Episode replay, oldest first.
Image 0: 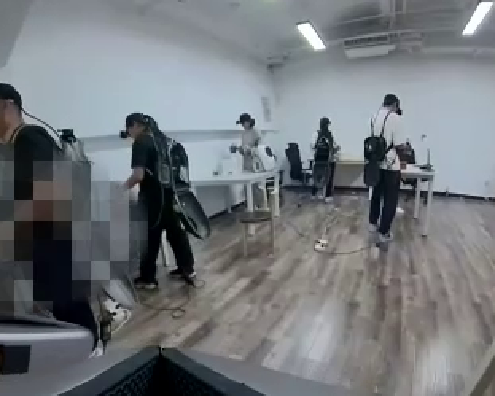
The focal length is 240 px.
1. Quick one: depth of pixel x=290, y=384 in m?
The depth is 0.07 m.
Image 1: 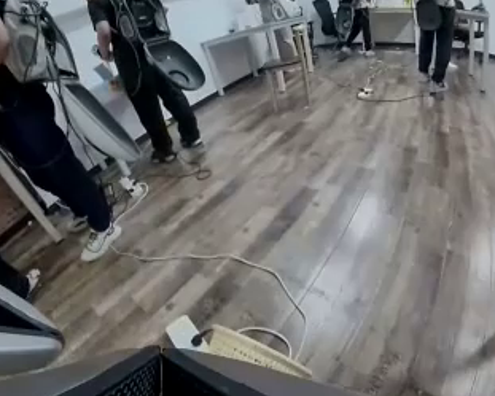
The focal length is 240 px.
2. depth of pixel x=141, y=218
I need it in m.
1.30 m, roughly.
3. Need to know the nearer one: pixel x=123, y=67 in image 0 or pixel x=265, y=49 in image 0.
Pixel x=123, y=67 in image 0 is closest.
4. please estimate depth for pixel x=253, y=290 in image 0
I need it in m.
The camera is 1.92 m from pixel x=253, y=290 in image 0.
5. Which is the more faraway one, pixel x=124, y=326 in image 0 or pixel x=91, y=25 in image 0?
Pixel x=91, y=25 in image 0 is further away.
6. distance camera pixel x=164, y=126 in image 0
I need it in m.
About 2.78 m.
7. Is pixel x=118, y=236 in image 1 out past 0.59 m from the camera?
yes
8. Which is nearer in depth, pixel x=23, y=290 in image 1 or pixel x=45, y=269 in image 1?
It looks like pixel x=23, y=290 in image 1 is nearer.
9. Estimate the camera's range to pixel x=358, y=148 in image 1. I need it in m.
Roughly 1.51 m from the viewpoint.
